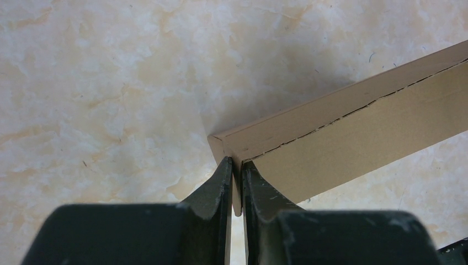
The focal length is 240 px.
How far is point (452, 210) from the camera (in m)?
0.428
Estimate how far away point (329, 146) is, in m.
0.179
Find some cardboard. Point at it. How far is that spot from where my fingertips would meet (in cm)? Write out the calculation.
Where the fingertips would meet: pixel (237, 163), depth ≈ 14.9 cm
Cardboard: pixel (345, 133), depth ≈ 18.0 cm
Ahead = object depth − fingertip depth = 18.0 − 14.9 = 3.1 cm
Right of the fingertips ≈ 8.1 cm
Down from the fingertips ≈ -1.8 cm
Distance = √(ahead² + right² + down²) = √(3.1² + 8.1² + (-1.8)²) = 8.9 cm
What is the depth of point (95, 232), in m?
0.031
